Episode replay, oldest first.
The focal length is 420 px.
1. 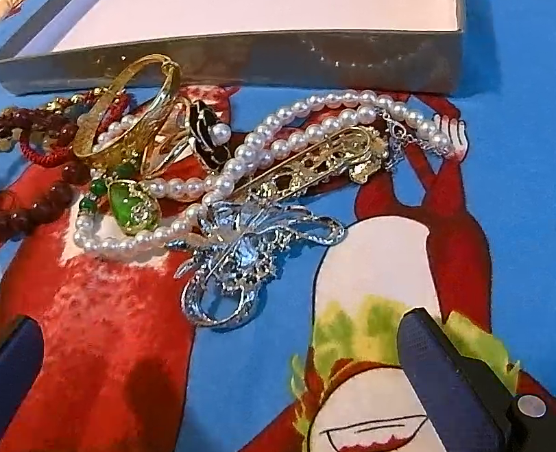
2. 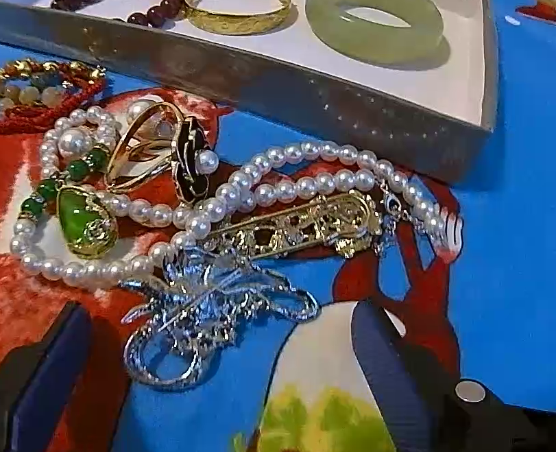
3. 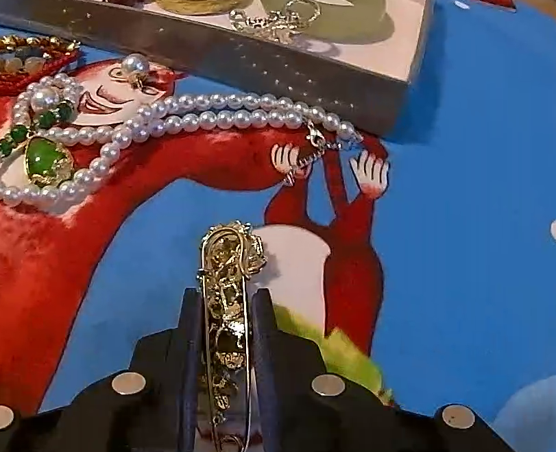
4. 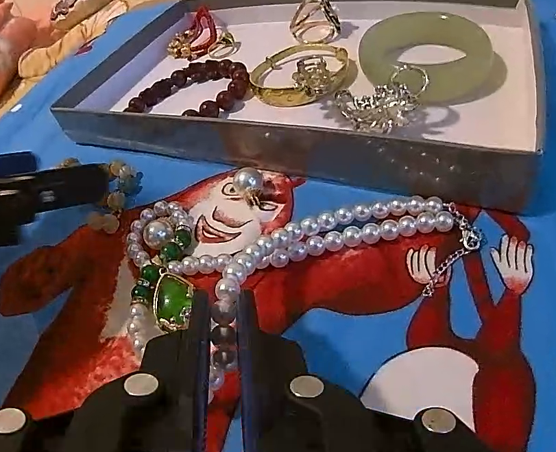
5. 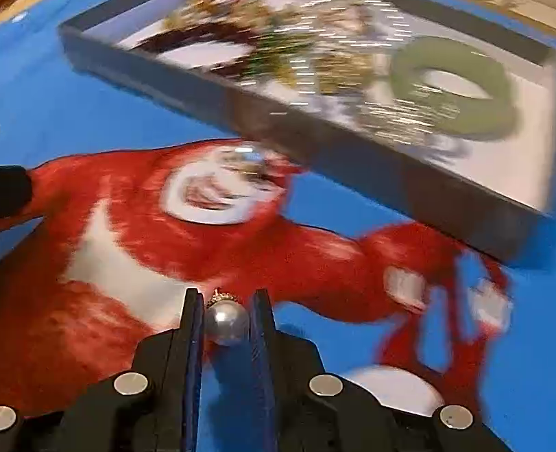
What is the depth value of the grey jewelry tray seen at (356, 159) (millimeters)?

166 millimetres.

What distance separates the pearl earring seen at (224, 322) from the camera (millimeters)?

126 millimetres.

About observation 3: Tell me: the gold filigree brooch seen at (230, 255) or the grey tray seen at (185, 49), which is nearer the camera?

The gold filigree brooch.

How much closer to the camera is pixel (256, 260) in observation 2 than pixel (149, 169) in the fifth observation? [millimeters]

53 millimetres.

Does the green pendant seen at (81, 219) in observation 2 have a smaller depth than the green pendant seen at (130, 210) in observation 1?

Yes.

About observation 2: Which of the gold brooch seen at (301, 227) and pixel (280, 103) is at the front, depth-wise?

The gold brooch seen at (301, 227).

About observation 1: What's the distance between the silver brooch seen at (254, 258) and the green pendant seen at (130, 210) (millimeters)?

53 millimetres.

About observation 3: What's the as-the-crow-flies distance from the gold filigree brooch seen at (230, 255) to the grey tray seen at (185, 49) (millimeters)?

106 millimetres.

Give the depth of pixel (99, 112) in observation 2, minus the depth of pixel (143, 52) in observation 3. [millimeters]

-31 millimetres.

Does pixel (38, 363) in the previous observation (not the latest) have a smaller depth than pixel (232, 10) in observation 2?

Yes.

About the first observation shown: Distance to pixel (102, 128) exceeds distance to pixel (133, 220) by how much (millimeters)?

38 millimetres.

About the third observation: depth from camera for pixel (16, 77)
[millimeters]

177 millimetres.

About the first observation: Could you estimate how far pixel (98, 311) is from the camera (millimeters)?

143 millimetres.

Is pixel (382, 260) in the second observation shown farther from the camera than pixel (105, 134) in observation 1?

No.

